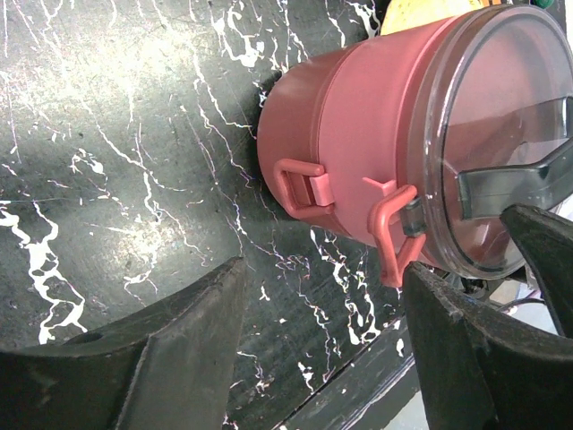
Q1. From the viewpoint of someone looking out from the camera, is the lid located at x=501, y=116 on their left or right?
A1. Right

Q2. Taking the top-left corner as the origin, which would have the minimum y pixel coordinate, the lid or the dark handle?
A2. The lid

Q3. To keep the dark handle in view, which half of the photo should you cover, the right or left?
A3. Left

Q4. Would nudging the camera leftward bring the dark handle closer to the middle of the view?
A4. No

